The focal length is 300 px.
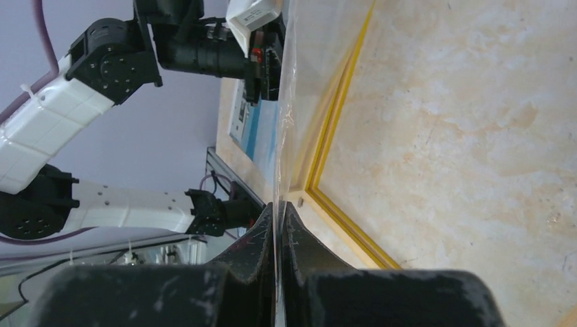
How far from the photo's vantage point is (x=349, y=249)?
1.348ft

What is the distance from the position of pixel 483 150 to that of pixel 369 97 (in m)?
0.145

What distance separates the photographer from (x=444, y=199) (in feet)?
0.967

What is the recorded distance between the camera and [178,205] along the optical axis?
54.0cm

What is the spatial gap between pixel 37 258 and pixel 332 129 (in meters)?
0.828

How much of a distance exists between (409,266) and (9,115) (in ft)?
1.592

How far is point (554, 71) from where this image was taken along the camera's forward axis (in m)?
0.218

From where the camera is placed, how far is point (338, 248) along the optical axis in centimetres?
42.9

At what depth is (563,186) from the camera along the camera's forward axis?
0.714 feet

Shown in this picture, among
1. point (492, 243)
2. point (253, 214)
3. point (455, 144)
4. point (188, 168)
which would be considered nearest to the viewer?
point (492, 243)

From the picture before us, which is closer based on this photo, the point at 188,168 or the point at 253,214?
the point at 253,214

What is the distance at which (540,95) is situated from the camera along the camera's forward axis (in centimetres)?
22.6

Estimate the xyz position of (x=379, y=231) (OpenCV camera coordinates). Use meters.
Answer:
(0.113, 0.085, 0.366)

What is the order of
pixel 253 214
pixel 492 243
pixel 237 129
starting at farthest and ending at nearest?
1. pixel 237 129
2. pixel 253 214
3. pixel 492 243

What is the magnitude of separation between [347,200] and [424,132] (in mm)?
145

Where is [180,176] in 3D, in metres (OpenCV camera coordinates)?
(-0.320, 0.038, 0.883)

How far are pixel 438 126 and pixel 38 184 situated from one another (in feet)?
1.643

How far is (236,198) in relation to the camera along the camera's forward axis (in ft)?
2.296

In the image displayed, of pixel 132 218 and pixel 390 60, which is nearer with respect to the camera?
pixel 390 60

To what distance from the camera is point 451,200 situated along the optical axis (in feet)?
0.947

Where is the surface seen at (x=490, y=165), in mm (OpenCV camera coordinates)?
(177, 2, 258)

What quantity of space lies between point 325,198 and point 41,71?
661 millimetres
